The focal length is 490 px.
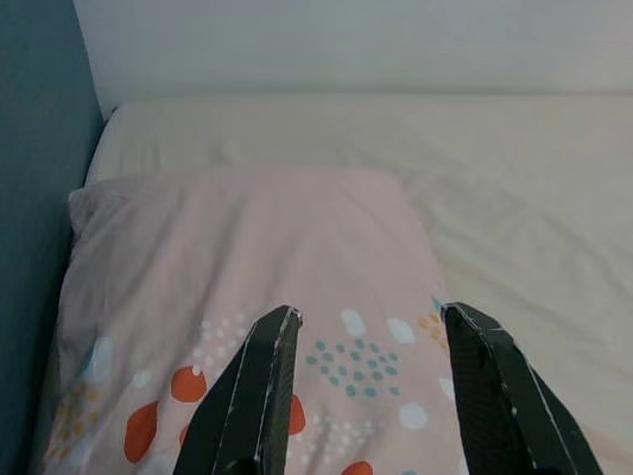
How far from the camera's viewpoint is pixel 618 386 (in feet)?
1.583

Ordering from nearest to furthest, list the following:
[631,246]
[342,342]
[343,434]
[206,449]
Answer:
[206,449] < [343,434] < [342,342] < [631,246]

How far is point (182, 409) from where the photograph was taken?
278 mm

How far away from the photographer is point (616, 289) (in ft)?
1.923

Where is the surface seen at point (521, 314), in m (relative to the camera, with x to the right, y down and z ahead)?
(0.234, 0.087, 0.543)

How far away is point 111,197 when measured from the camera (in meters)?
0.482

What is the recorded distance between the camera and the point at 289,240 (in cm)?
41.5

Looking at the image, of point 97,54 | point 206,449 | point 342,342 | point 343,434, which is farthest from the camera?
point 97,54

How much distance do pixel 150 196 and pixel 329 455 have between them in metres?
0.300

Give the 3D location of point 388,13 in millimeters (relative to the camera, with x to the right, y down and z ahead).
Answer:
(122, -378, 818)

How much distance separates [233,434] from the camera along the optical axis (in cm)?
7.2

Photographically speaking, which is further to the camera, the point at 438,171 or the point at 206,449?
the point at 438,171

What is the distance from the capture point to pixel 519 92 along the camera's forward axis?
97.0 centimetres

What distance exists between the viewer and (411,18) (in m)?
0.829

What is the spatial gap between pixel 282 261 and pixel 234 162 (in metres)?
0.345

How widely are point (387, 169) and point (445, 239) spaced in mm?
159

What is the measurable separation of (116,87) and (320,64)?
33.9 cm

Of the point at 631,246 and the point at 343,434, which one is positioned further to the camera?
the point at 631,246

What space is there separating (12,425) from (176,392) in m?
0.195

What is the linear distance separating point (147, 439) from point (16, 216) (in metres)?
0.270

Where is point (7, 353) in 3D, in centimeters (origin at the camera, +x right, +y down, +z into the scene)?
(-24.4, 9.2, 39.7)

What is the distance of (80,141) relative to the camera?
24.96 inches
